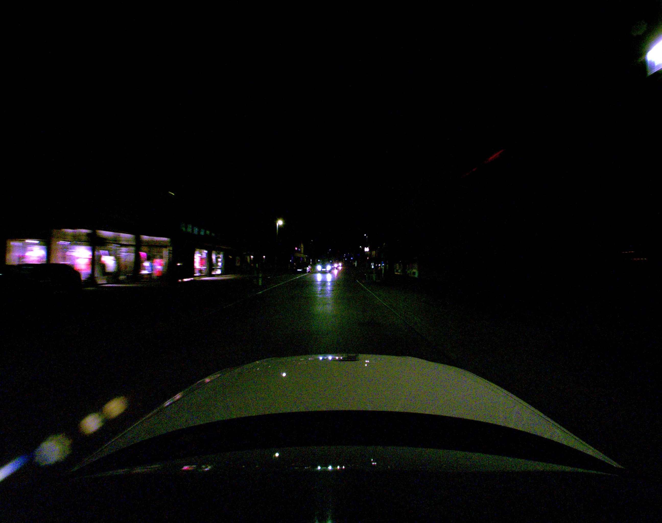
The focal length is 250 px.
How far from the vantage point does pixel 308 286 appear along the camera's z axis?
1594cm

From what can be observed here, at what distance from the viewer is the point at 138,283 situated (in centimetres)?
1663

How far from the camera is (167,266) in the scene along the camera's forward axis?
17.3m

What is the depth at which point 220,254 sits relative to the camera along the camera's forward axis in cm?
2430

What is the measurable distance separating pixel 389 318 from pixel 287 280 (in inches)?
577

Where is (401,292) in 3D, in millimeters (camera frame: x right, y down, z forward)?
(3142, 1548, 11910)

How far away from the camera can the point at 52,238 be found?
1421cm

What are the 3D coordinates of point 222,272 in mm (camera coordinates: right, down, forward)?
(-11274, 1244, 24758)

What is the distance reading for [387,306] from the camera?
28.0 ft

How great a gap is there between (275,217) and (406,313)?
4051cm

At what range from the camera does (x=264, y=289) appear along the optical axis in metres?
13.6

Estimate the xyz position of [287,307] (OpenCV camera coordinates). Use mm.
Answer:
(-1652, 1621, 8527)

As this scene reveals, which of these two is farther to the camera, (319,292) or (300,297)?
(319,292)

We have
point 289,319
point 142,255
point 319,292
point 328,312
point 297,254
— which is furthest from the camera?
point 297,254

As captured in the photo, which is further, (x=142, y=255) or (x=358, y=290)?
(x=142, y=255)

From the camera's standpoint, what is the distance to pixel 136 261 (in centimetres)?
1694

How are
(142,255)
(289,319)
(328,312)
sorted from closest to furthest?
(289,319), (328,312), (142,255)

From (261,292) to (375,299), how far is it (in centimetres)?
601

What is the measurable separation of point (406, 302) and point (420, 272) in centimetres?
1268

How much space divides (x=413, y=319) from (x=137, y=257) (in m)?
18.9

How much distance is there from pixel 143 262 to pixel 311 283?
11616mm

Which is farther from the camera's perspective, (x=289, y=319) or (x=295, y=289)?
(x=295, y=289)

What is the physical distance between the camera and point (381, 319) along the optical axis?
668cm
